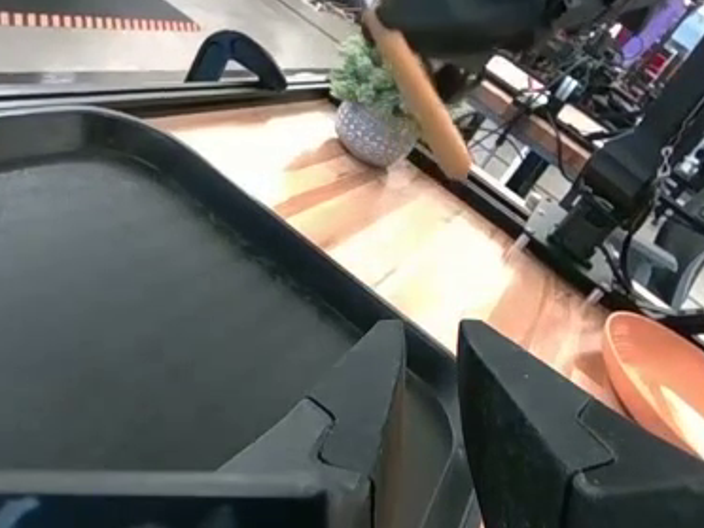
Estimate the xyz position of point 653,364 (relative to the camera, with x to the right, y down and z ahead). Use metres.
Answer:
(0.329, 0.109, 0.653)

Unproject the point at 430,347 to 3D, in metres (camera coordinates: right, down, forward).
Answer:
(0.055, 0.057, 0.422)

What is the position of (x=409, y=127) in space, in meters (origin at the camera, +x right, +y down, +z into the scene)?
(0.062, -0.145, 0.646)

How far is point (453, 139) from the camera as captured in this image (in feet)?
0.869

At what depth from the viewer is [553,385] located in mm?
79

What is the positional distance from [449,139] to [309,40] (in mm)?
4660

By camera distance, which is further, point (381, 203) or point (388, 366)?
point (381, 203)

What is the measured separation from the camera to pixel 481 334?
3.89 inches

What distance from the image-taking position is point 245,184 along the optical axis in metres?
0.504

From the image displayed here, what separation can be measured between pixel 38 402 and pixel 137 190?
0.190 meters

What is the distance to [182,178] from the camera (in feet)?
1.470

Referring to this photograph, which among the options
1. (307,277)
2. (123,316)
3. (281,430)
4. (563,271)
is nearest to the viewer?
(281,430)

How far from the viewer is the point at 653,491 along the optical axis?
0.150 feet

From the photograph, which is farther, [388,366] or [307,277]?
[307,277]

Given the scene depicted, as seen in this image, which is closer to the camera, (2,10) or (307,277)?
(307,277)

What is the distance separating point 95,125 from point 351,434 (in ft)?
1.366

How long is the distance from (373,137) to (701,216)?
165.6 centimetres

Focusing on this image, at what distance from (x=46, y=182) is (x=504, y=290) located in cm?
42.1

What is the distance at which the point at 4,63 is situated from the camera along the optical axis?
2219 mm

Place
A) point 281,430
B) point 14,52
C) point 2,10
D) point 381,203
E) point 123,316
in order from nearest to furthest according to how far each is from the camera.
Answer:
point 281,430
point 123,316
point 381,203
point 14,52
point 2,10

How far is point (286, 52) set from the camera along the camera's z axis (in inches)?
162.25

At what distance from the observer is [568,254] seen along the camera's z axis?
736 mm

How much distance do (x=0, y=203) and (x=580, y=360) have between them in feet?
1.596
